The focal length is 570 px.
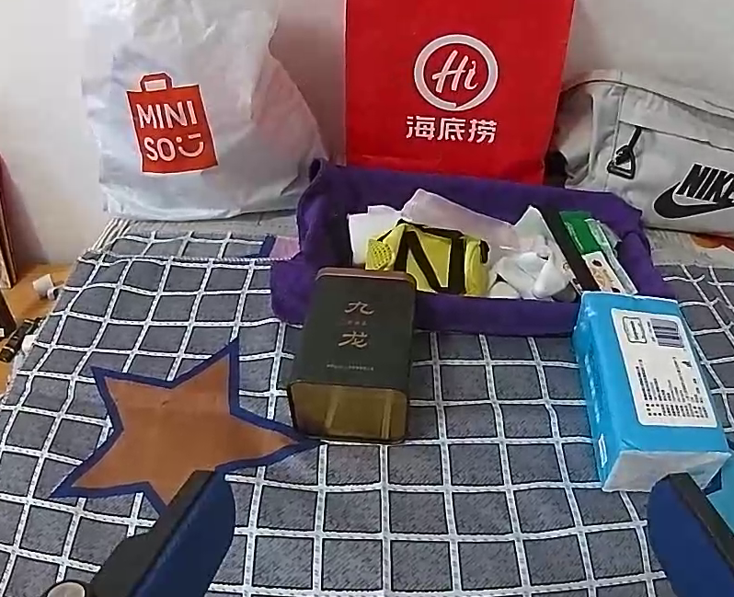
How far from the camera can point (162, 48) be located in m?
0.446

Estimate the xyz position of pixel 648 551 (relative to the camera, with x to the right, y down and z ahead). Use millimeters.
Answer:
(183, 168, 314)

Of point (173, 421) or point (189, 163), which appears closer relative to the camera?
point (173, 421)

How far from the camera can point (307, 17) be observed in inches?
24.14

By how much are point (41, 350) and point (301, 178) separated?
31.5 centimetres

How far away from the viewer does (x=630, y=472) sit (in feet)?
1.110

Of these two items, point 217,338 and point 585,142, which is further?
point 585,142

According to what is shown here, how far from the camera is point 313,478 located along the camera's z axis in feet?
1.216

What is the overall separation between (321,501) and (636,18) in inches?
25.62

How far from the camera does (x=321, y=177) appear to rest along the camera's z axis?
1.856 feet

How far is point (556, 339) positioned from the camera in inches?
18.57

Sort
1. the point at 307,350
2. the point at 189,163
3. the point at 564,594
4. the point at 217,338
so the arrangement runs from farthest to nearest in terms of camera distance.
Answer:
the point at 189,163, the point at 217,338, the point at 307,350, the point at 564,594

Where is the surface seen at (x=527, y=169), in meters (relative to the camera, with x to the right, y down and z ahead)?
(0.178, -0.147, 0.607)

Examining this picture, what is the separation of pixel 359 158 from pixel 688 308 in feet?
1.276

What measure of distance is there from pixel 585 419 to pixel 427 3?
40.9 centimetres

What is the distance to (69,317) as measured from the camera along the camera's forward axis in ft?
1.569

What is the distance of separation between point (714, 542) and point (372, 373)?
0.957 feet

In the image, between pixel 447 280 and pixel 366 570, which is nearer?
pixel 366 570

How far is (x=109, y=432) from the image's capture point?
0.393m

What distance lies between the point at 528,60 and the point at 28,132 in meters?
0.693

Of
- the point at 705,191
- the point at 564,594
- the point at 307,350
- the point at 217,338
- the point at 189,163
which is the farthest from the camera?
the point at 705,191

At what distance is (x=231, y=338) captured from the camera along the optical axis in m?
0.472

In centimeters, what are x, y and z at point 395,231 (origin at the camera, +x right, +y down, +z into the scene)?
(2.4, -5.9, 49.4)
